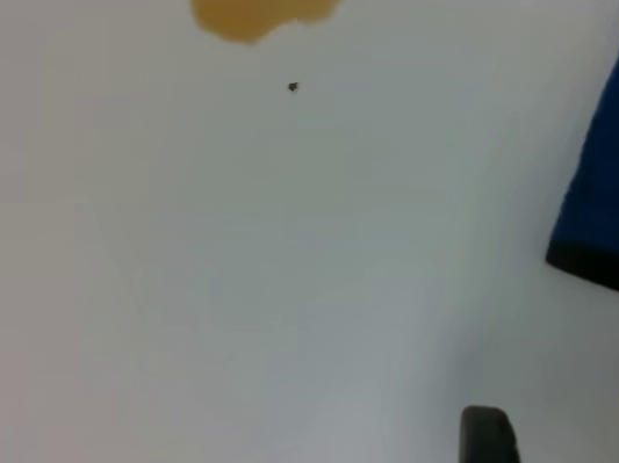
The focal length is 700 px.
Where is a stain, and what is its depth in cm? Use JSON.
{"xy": [267, 6], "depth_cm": 31.1}
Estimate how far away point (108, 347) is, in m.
0.300
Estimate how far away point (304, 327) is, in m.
0.292
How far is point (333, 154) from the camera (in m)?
0.300
